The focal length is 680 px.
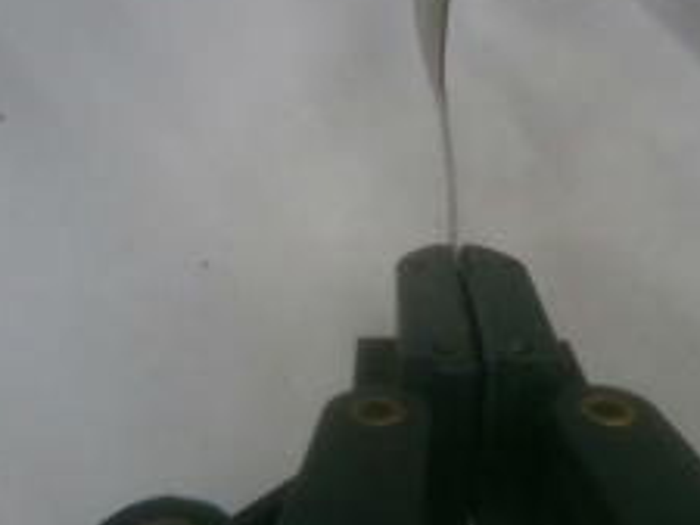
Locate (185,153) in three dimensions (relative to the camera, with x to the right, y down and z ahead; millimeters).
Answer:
(-36, -24, 153)

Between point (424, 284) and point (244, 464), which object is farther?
point (244, 464)

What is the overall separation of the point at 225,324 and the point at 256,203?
2.7 centimetres

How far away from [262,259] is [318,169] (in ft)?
0.075

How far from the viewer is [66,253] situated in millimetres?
153

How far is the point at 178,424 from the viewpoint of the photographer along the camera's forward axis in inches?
5.60

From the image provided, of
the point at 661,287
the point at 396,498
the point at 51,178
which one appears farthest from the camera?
the point at 51,178

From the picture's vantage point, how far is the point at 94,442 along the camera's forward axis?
144 mm

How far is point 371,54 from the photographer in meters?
0.151

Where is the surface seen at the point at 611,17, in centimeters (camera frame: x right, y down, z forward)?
(5.8, -5.4, 14.5)

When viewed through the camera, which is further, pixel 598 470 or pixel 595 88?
pixel 595 88

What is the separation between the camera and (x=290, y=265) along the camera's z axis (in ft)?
0.475

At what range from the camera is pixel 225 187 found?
150 millimetres

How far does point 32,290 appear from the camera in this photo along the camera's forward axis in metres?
0.152

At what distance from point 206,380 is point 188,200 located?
1.55 inches

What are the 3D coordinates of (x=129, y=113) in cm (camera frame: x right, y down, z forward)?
(-5.0, -3.4, 15.7)

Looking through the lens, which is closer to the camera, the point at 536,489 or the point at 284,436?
the point at 536,489

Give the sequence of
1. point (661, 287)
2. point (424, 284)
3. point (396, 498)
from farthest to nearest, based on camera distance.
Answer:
1. point (661, 287)
2. point (424, 284)
3. point (396, 498)

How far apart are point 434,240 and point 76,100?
89 millimetres

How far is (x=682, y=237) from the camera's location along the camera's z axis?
0.440 ft

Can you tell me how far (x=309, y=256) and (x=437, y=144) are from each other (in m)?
0.036

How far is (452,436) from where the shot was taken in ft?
0.255

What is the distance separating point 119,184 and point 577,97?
10.2cm
